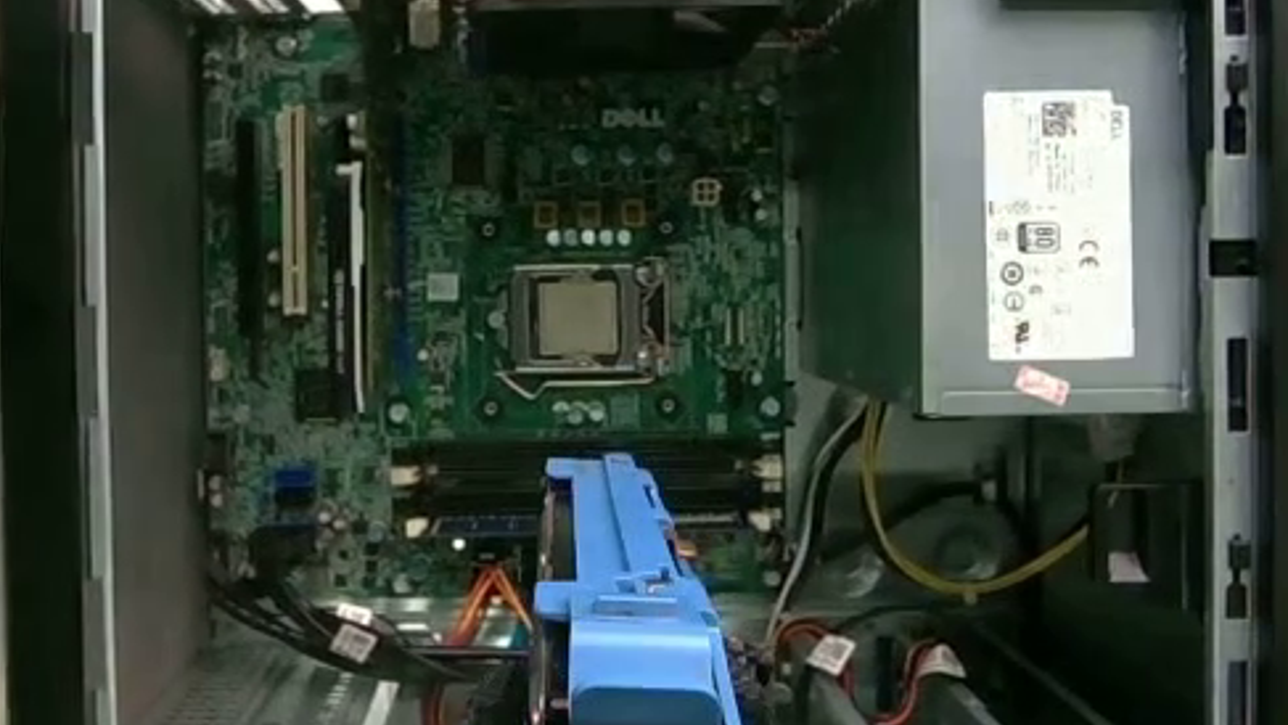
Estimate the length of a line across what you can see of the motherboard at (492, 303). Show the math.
Physical size: about 24.2 cm
Endpoints: (207, 308), (783, 298)
Size in the image = sqrt((783 - 207)^2 + (308 - 298)^2) = 576 px
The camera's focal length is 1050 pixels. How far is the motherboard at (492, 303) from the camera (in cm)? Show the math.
Distance = focal length * physical size / size in the image = 1050 * 24.2 / 576 = 44.1 cm
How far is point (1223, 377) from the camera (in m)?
0.292
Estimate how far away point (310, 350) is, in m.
0.438
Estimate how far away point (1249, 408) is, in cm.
29.1
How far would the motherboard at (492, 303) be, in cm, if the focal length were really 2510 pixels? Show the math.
Distance = focal length * physical size / size in the image = 2510 * 24.2 / 576 = 105.5 cm
